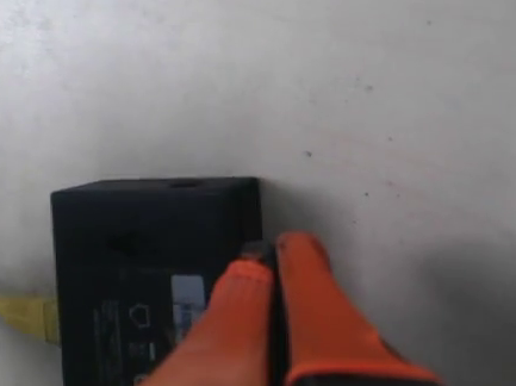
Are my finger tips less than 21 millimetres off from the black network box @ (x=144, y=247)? Nope.
